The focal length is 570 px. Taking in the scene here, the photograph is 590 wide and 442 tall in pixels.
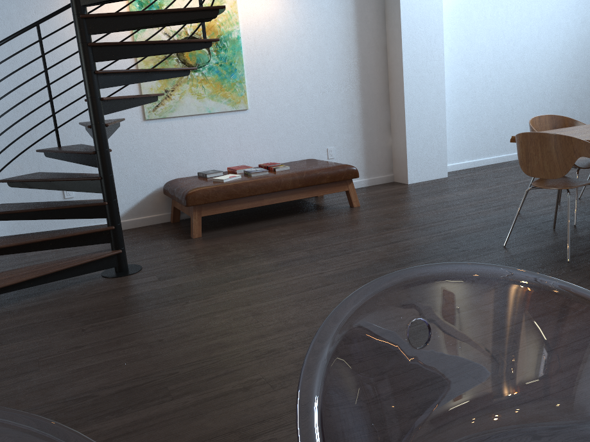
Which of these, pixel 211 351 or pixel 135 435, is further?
pixel 211 351

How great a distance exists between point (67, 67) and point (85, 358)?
335 centimetres

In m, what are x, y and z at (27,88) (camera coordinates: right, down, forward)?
(-2.42, -1.21, 5.18)

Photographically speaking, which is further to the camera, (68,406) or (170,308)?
(170,308)

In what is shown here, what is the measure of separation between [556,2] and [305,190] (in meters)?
4.88

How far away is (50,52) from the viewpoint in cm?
520

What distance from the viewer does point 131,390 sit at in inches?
101

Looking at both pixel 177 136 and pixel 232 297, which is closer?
pixel 232 297

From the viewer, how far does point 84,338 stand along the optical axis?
3179mm

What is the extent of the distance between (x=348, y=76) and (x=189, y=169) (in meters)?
2.15

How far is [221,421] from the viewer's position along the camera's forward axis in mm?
2262

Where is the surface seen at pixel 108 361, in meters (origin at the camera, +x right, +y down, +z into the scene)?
(-0.93, 0.70, 2.87)

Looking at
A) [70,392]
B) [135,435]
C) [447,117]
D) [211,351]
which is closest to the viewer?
[135,435]

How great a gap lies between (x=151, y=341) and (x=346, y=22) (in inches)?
183

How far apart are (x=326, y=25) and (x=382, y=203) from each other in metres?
2.11

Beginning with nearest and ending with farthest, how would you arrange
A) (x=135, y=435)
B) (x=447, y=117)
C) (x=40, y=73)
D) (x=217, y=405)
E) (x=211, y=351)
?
(x=135, y=435), (x=217, y=405), (x=211, y=351), (x=40, y=73), (x=447, y=117)

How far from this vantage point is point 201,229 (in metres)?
5.47

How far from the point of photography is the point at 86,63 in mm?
3958

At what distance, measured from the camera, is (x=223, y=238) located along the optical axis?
504cm

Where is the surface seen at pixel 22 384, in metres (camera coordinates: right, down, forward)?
(-1.29, 0.77, 2.71)

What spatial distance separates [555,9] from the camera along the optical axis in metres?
7.73

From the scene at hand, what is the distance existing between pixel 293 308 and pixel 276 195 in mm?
2274

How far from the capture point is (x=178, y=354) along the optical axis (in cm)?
288
